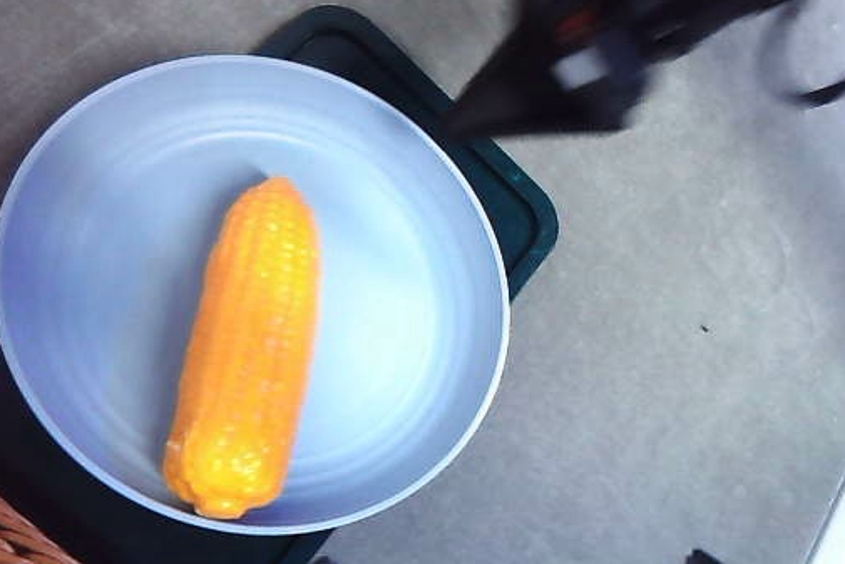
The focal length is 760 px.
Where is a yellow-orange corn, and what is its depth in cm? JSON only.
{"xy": [248, 367], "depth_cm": 28.3}
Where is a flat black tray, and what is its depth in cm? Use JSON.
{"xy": [519, 210], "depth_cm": 40.2}
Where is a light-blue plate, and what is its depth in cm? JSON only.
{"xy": [404, 241], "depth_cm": 36.9}
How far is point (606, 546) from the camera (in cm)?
39.0
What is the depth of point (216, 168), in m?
0.339
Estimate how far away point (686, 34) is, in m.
0.268
